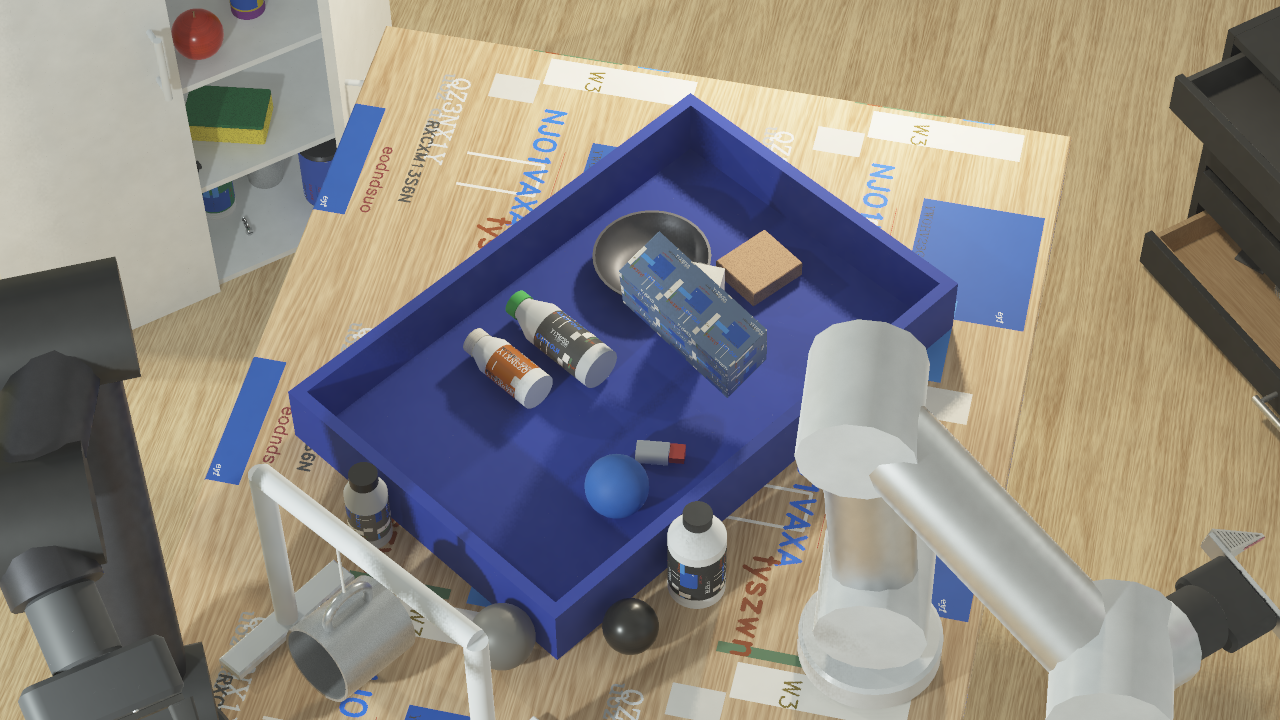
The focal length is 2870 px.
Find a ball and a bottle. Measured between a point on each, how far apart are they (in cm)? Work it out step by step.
Ball: pixel (630, 626), depth: about 282.6 cm
Bottle: pixel (696, 557), depth: about 283.1 cm
Gap across the image: about 9.4 cm
Depth gap = 283.1 - 282.6 = 0.5 cm
Total distance = sqrt(gap across the image^2 + depth gap^2) = sqrt(9.4^2 + 0.5^2) = 9.4 cm
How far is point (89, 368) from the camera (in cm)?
240.2
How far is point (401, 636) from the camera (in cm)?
278.1
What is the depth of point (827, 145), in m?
3.29
